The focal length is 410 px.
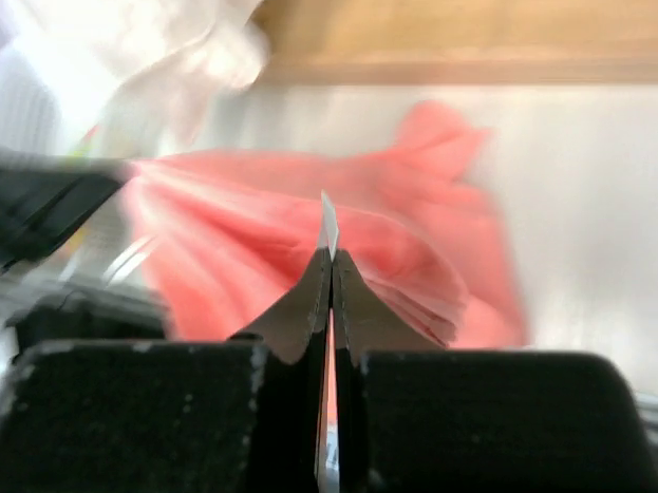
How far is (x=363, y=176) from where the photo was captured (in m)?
0.47

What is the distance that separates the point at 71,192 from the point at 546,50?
0.50 metres

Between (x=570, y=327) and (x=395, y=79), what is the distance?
13.51 inches

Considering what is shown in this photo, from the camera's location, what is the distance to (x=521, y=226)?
1.469 ft

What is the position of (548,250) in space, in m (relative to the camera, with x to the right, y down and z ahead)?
(0.233, 0.003, 0.436)

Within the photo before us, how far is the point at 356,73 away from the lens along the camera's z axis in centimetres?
51.8

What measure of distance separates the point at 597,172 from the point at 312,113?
1.102 feet

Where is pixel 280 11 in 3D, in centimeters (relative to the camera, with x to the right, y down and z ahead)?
(-6.8, -32.6, 56.1)

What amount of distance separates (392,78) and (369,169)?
0.414 ft

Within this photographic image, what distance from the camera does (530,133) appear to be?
1.497 ft

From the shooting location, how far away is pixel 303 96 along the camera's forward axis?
537 mm

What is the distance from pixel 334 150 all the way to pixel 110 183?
0.27m

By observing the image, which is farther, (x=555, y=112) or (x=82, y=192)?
(x=555, y=112)

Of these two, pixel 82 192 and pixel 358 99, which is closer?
pixel 82 192

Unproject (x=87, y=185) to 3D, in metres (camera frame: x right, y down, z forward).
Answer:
(-0.181, -0.046, 0.306)

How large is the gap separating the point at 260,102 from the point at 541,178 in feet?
1.20

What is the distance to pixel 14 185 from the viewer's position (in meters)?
0.29

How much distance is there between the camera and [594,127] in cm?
43.5

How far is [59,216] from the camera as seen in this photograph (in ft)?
0.96

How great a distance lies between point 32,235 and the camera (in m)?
0.28
